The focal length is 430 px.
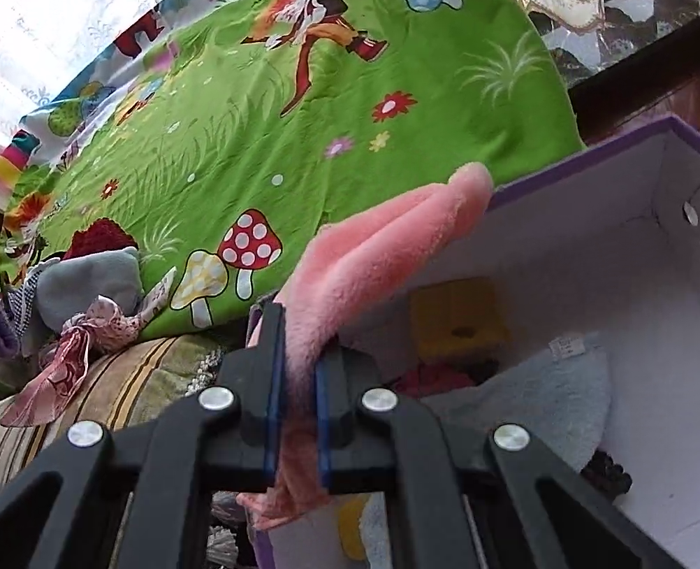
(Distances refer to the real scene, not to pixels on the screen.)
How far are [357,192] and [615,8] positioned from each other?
3.462ft

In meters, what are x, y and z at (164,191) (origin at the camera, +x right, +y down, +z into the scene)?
(-0.195, -0.093, 0.415)

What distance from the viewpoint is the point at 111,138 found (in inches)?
22.65

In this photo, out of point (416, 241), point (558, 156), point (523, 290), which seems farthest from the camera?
point (523, 290)

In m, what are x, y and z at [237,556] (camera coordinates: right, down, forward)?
(-0.062, 0.172, 0.221)

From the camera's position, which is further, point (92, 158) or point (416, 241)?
point (92, 158)

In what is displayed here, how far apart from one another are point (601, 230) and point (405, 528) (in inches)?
11.80

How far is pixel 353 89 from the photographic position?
331mm

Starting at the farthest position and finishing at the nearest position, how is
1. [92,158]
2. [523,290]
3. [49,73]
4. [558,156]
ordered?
[49,73], [92,158], [523,290], [558,156]

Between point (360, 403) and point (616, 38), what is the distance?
1116 mm

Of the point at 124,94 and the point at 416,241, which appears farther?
the point at 124,94

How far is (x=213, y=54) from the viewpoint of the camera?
1.614ft

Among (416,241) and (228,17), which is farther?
(228,17)

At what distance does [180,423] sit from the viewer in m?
0.070

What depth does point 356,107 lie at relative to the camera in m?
0.320

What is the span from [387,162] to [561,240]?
0.138 metres

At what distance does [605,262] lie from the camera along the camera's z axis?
0.286 meters

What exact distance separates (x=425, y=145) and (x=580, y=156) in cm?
10.6

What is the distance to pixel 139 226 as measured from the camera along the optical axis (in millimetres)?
411

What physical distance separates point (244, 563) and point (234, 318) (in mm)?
178

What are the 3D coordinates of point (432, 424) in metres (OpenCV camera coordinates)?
(0.015, 0.026, 0.076)

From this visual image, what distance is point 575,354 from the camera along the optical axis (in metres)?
0.254

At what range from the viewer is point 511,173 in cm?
23.3
